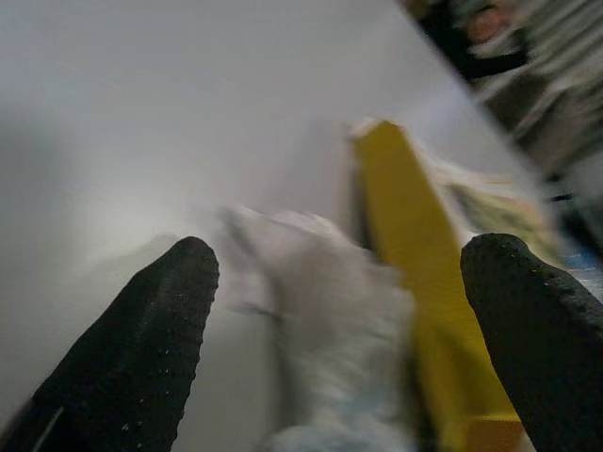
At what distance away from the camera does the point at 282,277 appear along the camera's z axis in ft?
0.394

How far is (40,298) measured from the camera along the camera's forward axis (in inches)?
3.38

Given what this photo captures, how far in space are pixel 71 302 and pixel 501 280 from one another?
9.8 centimetres

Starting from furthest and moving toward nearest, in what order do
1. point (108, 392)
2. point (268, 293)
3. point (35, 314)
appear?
1. point (268, 293)
2. point (35, 314)
3. point (108, 392)

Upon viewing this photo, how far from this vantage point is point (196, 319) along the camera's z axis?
0.265 feet

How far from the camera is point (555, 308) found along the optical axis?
68mm

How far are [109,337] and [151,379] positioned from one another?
0.010 m

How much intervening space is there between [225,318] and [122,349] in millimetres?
46

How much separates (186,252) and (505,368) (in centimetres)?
7.1

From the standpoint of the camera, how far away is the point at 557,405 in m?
0.065

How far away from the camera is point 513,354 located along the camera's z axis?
3.00 inches

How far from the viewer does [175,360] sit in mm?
70

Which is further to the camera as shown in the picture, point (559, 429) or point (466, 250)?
point (466, 250)

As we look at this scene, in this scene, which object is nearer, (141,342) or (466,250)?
(141,342)

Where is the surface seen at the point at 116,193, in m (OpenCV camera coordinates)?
(-0.055, -0.009, 0.112)

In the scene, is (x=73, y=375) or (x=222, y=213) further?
(x=222, y=213)

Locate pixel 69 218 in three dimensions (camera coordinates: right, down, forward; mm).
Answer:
(-62, -2, 100)

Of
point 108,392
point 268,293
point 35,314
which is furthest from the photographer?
point 268,293

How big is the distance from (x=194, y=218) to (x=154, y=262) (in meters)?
0.045

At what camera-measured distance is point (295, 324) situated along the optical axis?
114mm

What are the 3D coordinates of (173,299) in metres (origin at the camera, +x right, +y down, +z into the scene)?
(-0.026, 0.015, 0.076)

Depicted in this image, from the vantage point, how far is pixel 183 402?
2.88 inches

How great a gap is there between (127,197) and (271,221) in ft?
0.146
